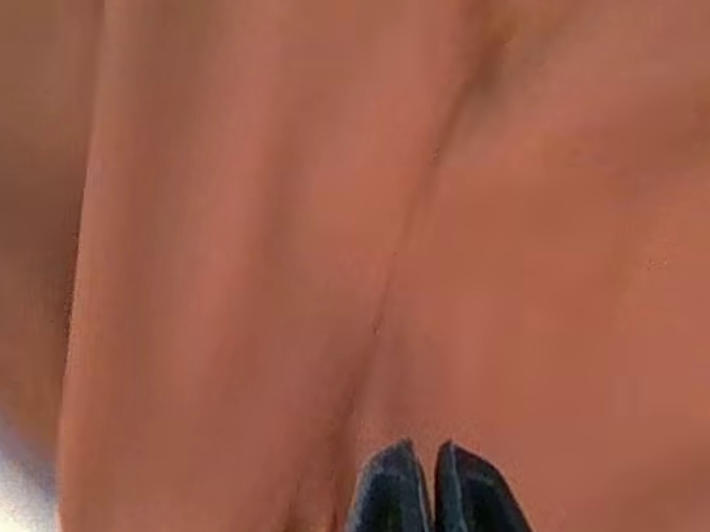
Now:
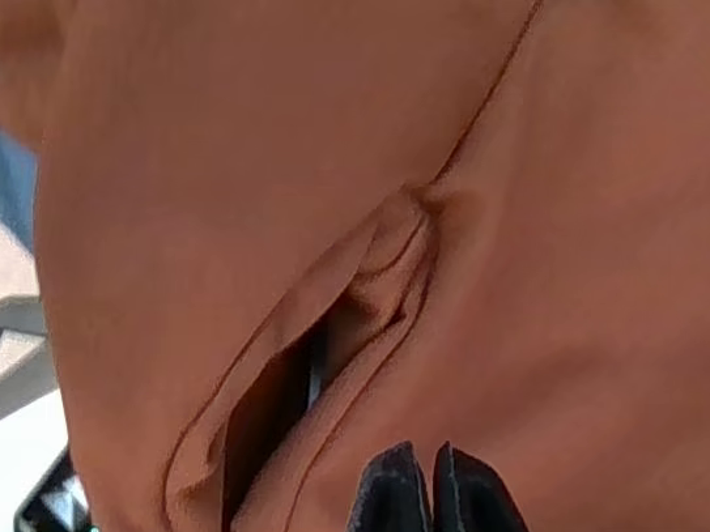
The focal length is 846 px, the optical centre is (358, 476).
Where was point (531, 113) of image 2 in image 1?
[398, 404]
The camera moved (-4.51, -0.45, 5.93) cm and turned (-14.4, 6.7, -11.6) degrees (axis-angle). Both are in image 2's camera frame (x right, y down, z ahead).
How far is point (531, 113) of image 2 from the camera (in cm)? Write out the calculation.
Match in image 1: (398, 404)
Lens distortion: small
Without the rotation = (398, 404) rotated by (14.4, -6.7, 11.6) degrees = (335, 182)
Parallax in x = 335 − 531 = -196 px
Pixels from centre = 335 − 358 = -23 px
Depth = (focal length × move right − pixels from centre × move ahead) ÷ parallax = (846 × (-4.51) − (-23) × 5.93) ÷ (-196) = (-3815.46 − (-136.39)) ÷ (-196) = -3679.07 ÷ (-196) = 18.8 cm
